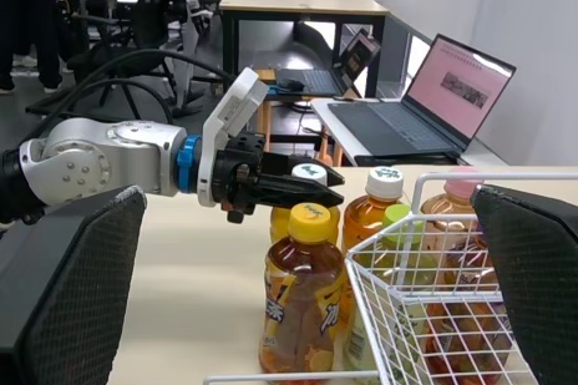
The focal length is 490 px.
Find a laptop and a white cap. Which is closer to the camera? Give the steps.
Laptop: pixel (460, 81), depth: about 116.4 cm
White cap: pixel (385, 181), depth: about 39.1 cm
Comparison: 39.1 < 116.4
Closer to the camera: white cap
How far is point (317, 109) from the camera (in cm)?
129.8
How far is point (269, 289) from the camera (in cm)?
36.5
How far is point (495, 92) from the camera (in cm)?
107.1
